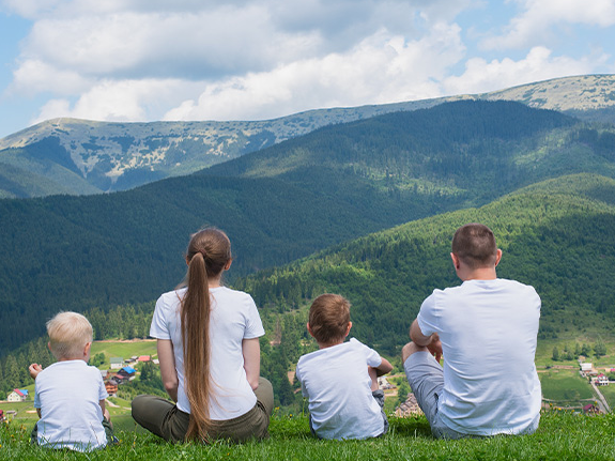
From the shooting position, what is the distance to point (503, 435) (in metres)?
6.24

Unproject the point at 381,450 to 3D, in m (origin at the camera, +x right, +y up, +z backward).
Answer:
(0.68, -2.04, -5.51)

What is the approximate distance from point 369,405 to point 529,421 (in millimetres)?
1779

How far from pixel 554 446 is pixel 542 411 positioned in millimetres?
4962

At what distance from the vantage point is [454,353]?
6245 mm

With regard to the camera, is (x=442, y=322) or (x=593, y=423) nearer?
(x=442, y=322)

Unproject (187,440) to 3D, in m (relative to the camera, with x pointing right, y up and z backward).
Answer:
(-1.31, -2.31, -6.66)

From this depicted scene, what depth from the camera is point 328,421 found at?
23.4 feet

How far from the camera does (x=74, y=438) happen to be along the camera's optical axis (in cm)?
644

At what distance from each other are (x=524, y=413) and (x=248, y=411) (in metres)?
3.03

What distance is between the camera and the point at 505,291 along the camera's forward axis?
6178mm

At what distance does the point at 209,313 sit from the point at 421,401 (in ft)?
9.35

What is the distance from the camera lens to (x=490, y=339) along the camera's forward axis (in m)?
6.11

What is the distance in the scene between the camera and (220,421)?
6664 mm

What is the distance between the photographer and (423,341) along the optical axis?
282 inches

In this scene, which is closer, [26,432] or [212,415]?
[212,415]

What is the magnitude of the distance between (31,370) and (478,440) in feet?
16.6

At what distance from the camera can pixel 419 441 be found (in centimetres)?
631

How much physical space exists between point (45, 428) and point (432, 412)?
427 centimetres

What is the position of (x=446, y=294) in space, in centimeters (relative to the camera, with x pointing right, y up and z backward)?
(145, -68, -628)

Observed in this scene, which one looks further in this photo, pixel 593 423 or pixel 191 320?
pixel 593 423
